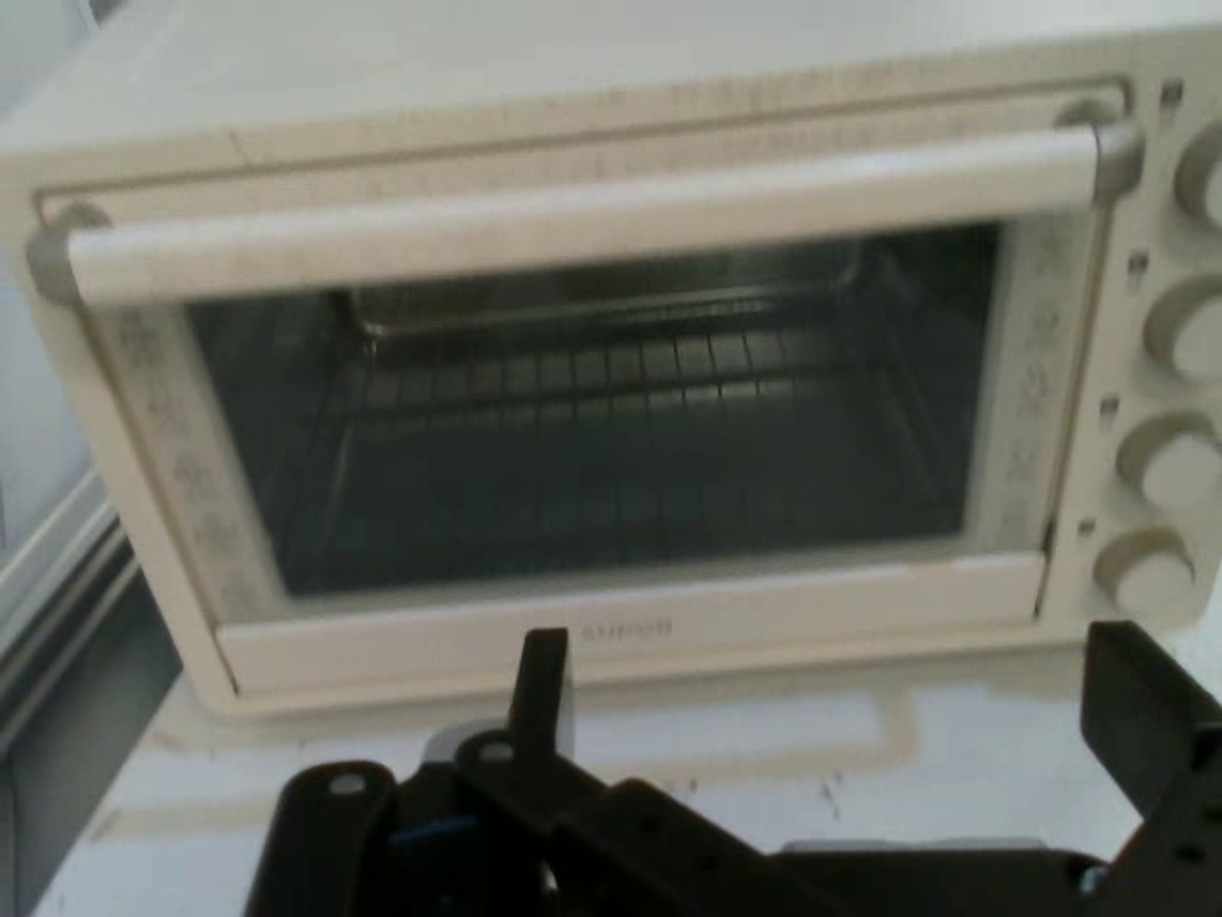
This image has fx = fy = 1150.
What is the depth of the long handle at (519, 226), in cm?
38.4
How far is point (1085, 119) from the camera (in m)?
0.394
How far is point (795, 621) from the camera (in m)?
0.516
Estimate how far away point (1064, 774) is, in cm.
49.3
